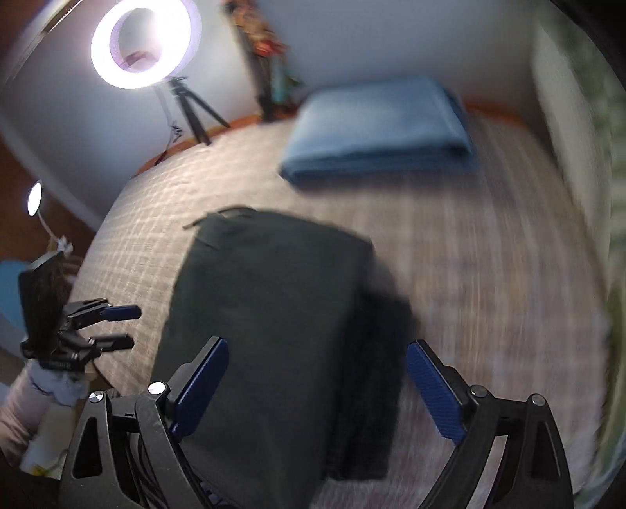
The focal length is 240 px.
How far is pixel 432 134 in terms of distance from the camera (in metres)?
0.20

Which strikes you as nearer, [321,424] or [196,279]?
[321,424]

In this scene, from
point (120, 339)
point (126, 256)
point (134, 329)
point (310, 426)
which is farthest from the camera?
point (126, 256)

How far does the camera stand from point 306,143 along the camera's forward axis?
0.28 m

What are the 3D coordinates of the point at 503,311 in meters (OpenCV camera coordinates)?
(0.157, 0.033, 0.155)

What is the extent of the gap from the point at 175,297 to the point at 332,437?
0.650 ft

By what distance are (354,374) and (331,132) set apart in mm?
276

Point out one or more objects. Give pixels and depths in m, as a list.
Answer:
- blue towel (376, 125): 0.250 m
- pants (270, 313): 0.182 m

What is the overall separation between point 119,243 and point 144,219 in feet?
0.34

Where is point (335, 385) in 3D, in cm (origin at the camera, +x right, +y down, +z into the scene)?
(1.3, 7.6, 14.9)

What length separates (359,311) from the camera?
0.17 m

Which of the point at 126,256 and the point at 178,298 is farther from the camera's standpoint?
the point at 126,256

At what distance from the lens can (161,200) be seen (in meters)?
0.42

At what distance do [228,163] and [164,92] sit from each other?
31.5 centimetres

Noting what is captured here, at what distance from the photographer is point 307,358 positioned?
0.16 metres

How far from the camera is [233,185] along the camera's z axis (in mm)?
342

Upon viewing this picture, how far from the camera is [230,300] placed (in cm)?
19.9

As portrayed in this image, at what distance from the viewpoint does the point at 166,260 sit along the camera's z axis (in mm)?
317
